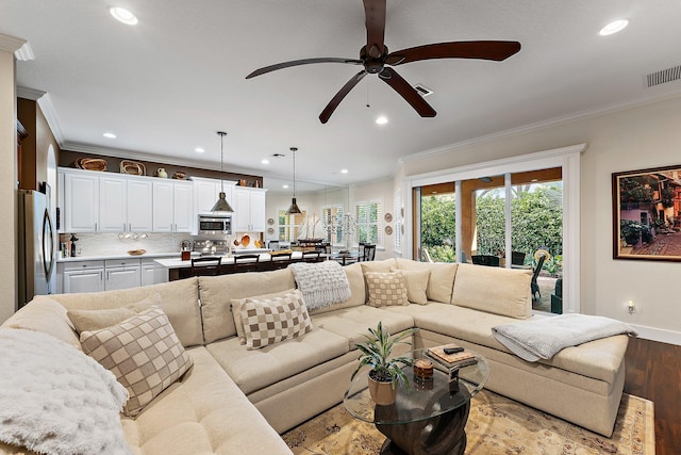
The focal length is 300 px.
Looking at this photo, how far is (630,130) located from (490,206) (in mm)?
1827

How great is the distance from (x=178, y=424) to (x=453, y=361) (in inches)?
58.9

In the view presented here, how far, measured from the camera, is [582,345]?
2113mm

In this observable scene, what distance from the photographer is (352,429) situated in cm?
194

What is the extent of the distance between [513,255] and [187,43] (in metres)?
4.79

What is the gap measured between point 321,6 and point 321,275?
215 cm

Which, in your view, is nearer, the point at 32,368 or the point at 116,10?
the point at 32,368

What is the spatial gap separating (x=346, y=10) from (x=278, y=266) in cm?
353

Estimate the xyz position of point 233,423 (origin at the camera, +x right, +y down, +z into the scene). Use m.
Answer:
(-0.46, 0.84, 1.28)

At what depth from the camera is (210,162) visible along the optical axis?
249 inches

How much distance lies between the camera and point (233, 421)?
4.25 ft

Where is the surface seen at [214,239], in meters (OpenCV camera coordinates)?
(-2.78, 0.26, 6.57)

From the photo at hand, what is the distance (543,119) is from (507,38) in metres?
2.26

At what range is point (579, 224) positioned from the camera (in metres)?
3.83

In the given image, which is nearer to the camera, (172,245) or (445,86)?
(445,86)

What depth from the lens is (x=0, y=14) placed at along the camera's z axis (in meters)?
2.01

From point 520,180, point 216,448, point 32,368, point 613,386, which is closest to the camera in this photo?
point 32,368

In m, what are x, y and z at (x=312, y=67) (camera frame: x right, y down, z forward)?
(-0.25, -1.43, 2.67)

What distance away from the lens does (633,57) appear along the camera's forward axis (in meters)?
2.53

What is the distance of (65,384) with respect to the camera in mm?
925

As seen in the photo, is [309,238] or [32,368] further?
[309,238]

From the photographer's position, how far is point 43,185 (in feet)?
11.3

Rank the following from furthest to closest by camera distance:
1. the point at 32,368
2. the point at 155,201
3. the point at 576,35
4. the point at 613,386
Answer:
the point at 155,201, the point at 576,35, the point at 613,386, the point at 32,368
